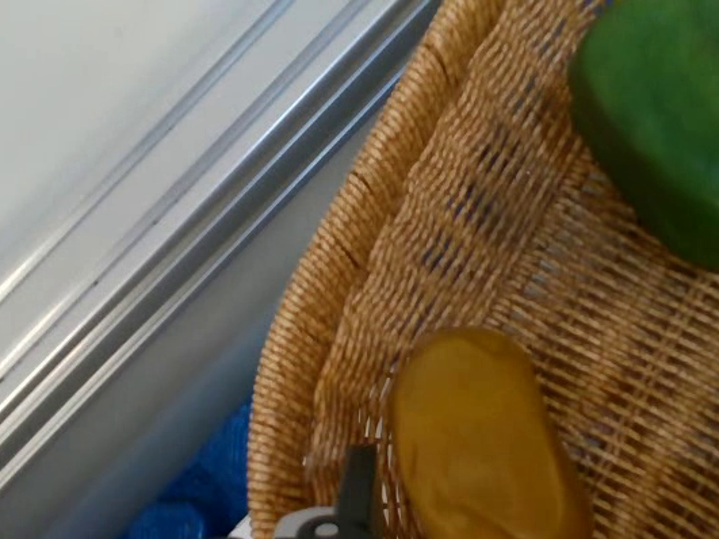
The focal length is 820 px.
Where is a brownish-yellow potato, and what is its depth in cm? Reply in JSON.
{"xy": [485, 462], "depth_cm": 23.2}
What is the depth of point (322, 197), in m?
0.43
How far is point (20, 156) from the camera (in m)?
0.39
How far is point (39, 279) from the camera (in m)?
0.38
